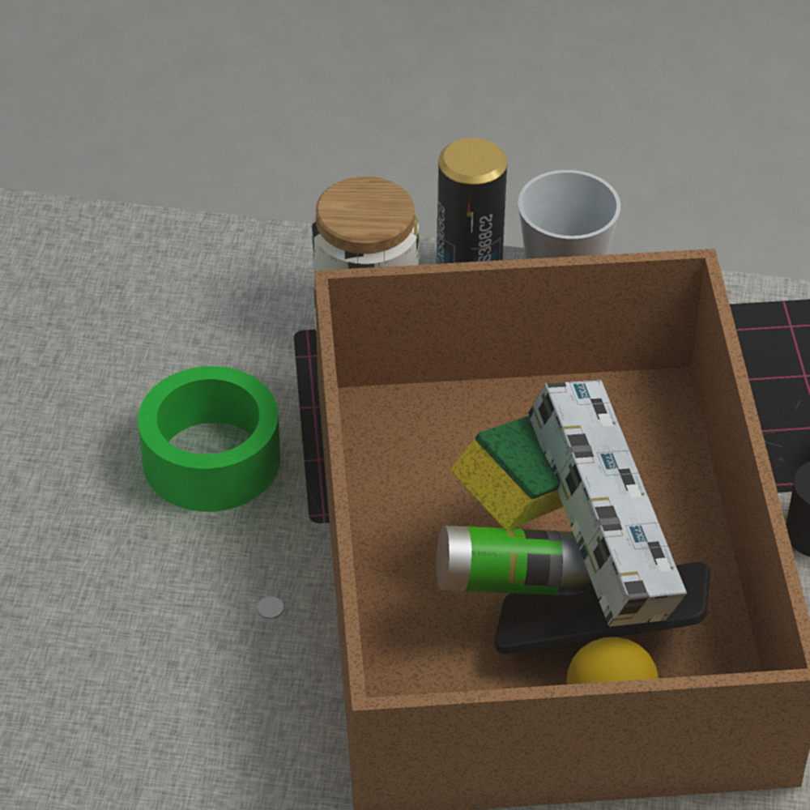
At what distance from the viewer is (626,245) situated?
2982mm

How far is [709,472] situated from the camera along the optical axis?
1.787 m

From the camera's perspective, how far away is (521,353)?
1.835 meters

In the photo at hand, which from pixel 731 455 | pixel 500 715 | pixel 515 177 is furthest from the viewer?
pixel 515 177

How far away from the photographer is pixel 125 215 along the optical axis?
1984mm

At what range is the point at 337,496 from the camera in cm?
161.4

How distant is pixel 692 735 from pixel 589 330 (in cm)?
39.1

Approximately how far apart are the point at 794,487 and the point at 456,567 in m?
0.270

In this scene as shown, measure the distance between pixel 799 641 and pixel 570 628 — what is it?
0.551 ft

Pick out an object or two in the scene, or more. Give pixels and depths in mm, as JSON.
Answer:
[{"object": "bottle", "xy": [510, 561], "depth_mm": 1615}, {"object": "cup", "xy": [568, 215], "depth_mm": 1918}]

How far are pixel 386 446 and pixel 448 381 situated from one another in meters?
0.083

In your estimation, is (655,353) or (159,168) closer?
(655,353)

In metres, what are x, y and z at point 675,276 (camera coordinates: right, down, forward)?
(0.202, -0.096, 1.789)

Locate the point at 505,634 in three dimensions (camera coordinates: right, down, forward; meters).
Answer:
(0.070, 0.158, 1.646)

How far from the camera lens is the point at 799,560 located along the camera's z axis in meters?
1.733

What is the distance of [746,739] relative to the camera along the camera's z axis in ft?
5.094

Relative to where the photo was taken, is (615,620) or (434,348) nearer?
(615,620)

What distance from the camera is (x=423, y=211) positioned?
9.915 ft
